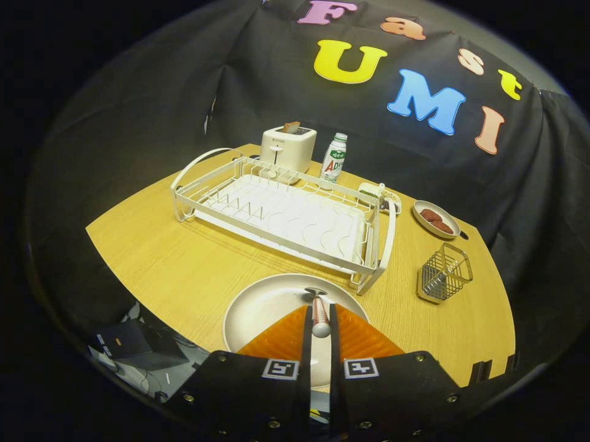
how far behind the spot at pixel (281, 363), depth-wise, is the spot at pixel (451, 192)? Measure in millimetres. 708
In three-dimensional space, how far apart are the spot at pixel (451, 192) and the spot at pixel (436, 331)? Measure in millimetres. 851
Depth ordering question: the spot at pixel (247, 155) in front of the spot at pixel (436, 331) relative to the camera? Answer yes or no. No
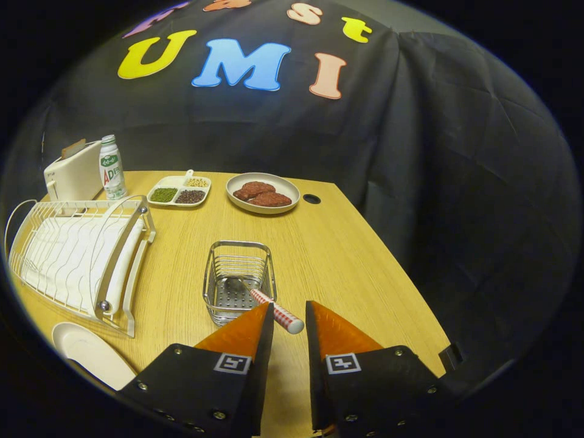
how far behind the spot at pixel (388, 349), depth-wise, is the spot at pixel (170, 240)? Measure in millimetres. 254
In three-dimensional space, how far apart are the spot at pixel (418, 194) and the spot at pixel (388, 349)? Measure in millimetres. 860
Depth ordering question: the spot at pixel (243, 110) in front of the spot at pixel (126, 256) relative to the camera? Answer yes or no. No
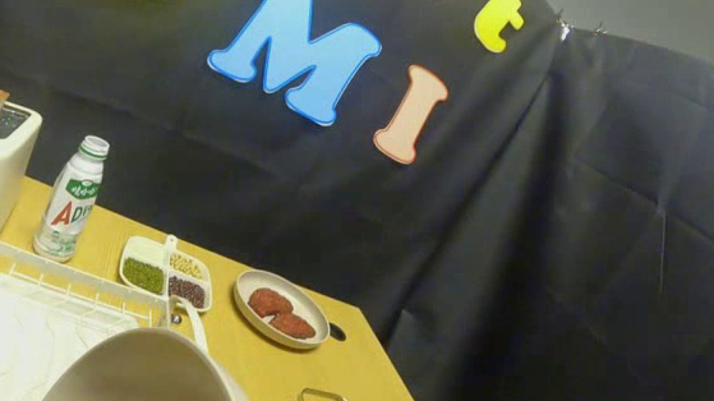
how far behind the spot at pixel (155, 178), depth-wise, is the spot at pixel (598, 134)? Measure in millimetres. 291
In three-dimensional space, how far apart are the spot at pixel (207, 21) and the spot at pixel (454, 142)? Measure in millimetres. 792
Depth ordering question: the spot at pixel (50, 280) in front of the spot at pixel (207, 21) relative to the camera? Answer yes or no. Yes
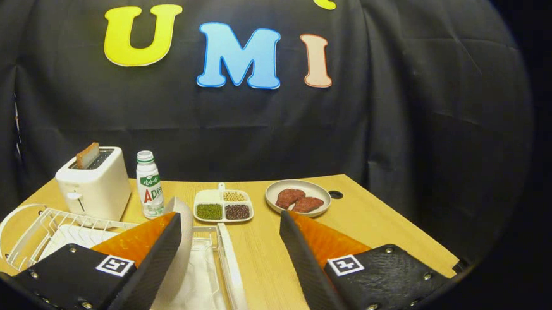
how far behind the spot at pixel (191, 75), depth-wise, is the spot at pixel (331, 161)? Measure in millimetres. 362
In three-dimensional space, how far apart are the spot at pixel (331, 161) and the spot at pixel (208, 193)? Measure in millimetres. 684
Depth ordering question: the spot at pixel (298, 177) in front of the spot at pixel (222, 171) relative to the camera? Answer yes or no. No
